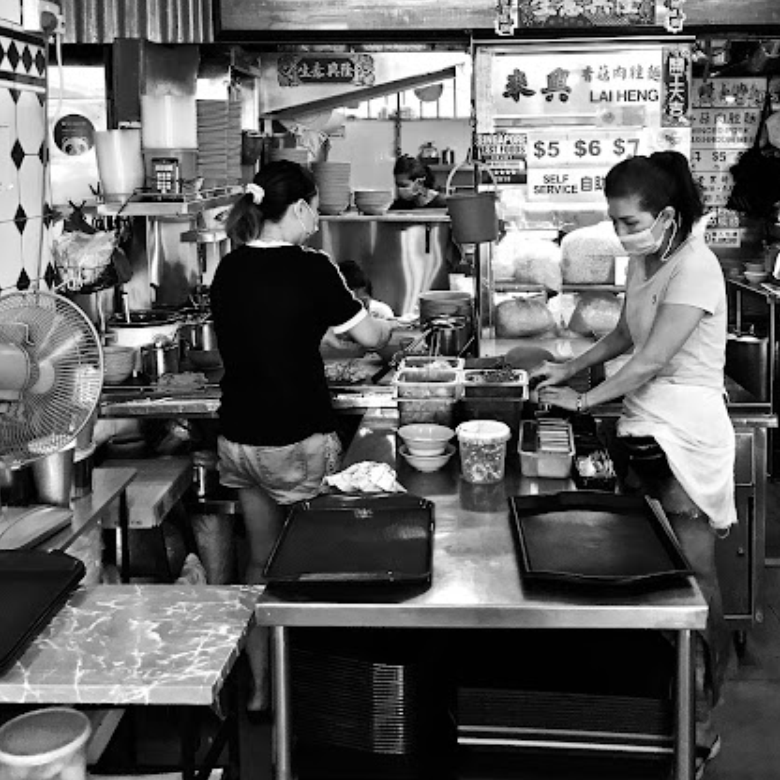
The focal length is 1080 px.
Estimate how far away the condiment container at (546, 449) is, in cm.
302.1
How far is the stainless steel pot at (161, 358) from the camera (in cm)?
435.9
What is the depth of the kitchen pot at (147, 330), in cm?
441.8
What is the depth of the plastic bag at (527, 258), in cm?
472.3
